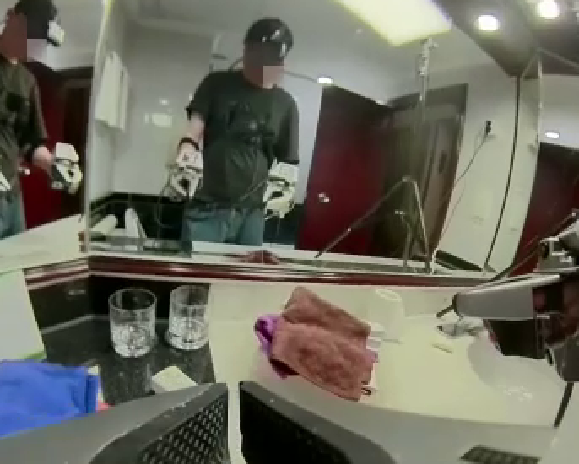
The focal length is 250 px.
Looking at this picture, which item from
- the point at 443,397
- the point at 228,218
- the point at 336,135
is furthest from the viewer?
the point at 336,135

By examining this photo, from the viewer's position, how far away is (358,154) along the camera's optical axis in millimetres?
2085

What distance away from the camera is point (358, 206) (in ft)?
7.226

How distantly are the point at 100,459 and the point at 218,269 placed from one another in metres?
0.443

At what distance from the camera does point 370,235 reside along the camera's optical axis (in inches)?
92.75

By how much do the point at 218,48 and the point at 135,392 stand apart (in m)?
2.045

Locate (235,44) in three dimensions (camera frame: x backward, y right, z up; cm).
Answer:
(-160.7, -32.6, 136.9)

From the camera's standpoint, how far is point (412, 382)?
1.462ft

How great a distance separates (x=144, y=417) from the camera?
59 mm

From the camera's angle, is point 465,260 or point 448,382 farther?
point 465,260

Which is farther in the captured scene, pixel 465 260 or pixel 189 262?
pixel 465 260

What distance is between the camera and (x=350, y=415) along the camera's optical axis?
0.229 ft

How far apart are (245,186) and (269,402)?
1.001m

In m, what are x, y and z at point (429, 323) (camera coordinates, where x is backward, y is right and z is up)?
(-0.728, 0.434, -0.265)

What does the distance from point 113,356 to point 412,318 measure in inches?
30.73

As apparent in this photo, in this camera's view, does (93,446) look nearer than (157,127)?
Yes

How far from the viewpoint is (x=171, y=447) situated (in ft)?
0.173

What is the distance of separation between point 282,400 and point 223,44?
2105mm

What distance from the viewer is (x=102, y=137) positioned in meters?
1.109

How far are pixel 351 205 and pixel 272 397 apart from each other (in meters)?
2.170

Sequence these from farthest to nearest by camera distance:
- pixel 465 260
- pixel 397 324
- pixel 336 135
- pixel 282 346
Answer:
pixel 336 135
pixel 465 260
pixel 397 324
pixel 282 346

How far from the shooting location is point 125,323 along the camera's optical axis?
31.2 centimetres

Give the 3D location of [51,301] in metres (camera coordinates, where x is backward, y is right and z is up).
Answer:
(-0.303, -0.400, -0.115)
